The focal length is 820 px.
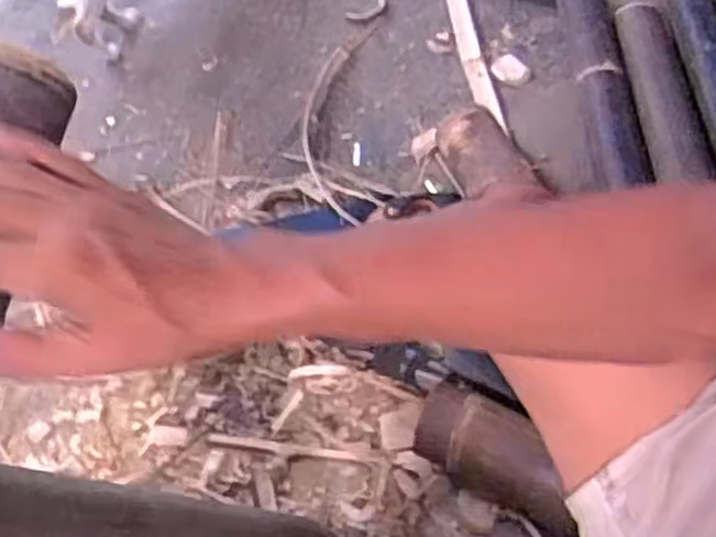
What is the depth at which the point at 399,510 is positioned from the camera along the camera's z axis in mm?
782

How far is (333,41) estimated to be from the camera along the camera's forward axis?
1149 millimetres

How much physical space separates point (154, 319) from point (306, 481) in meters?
0.480

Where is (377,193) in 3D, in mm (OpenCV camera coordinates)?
(24, -91, 972)

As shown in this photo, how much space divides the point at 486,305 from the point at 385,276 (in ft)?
0.165

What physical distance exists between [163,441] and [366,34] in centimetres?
62.3

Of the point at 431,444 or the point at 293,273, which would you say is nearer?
the point at 293,273

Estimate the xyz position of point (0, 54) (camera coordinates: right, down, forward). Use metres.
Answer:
(-0.186, -0.112, 0.419)

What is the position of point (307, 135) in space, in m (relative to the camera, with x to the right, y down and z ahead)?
(-0.067, -0.176, 1.069)

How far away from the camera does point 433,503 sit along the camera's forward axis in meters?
0.782

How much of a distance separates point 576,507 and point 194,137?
71.9 cm

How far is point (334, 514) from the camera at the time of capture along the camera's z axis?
79.1 centimetres

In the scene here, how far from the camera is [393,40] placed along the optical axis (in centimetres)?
114.7

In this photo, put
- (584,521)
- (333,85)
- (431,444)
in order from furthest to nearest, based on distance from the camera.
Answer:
1. (333,85)
2. (431,444)
3. (584,521)

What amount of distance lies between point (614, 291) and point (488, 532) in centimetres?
43.0

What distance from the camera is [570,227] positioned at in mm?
388

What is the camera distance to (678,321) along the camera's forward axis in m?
0.385

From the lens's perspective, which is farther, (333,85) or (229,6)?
(229,6)

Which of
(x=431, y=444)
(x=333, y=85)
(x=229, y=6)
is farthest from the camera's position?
(x=229, y=6)

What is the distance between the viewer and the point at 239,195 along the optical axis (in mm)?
1021

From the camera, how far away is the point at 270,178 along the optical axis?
103.3 centimetres

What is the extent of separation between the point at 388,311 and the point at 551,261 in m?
0.082

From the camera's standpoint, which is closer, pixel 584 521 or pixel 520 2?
pixel 584 521
